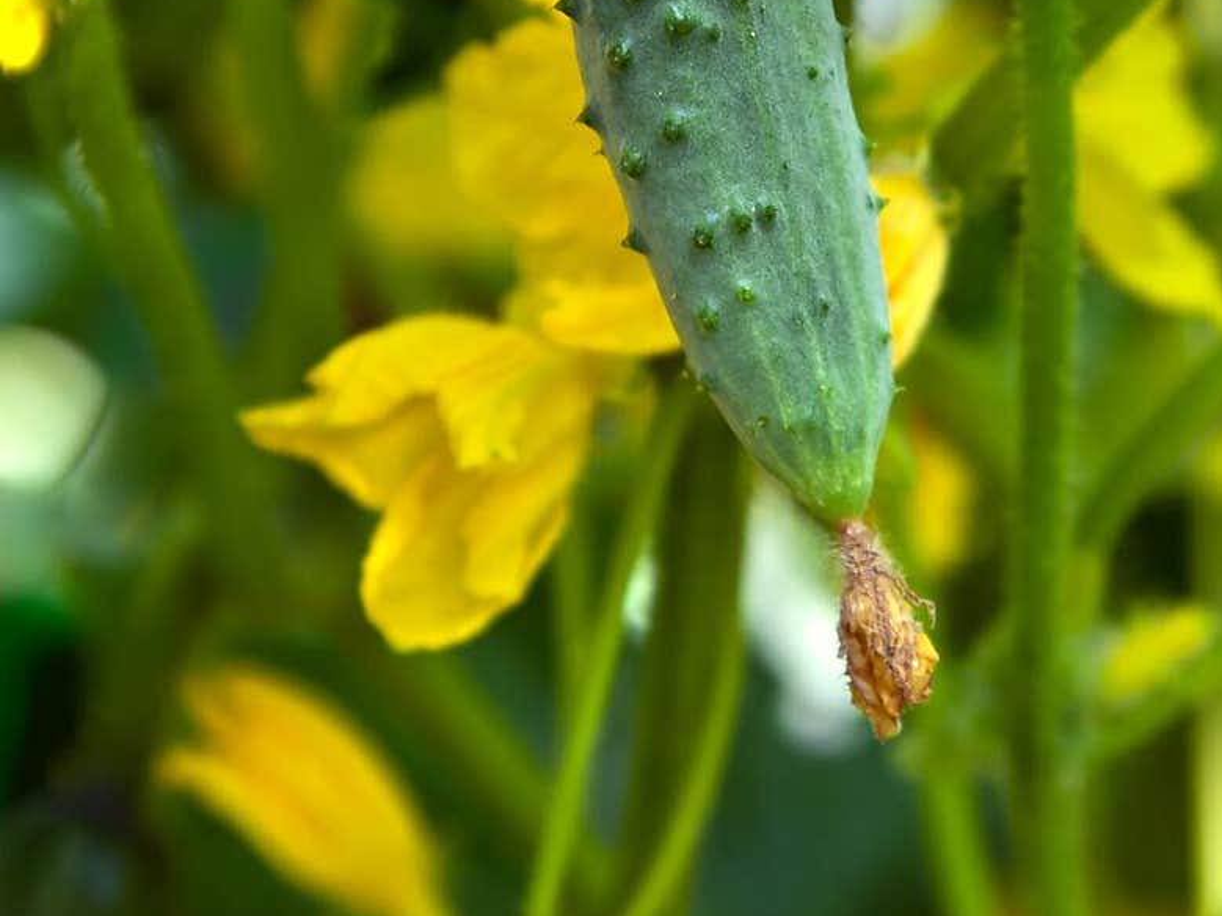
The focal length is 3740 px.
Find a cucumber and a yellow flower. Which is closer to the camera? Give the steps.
Cucumber: pixel (709, 2), depth ≈ 35.5 cm
Yellow flower: pixel (446, 461), depth ≈ 42.9 cm
Compare the depths: 35.5 < 42.9
Closer: cucumber
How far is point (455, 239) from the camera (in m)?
0.632
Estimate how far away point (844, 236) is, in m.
0.358
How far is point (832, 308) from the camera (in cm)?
35.4
